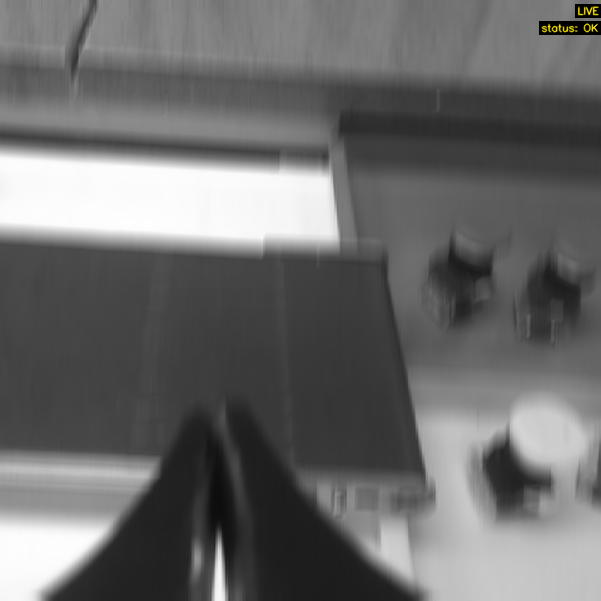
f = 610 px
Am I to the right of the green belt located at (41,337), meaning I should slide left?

yes

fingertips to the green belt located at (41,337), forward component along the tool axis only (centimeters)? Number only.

21

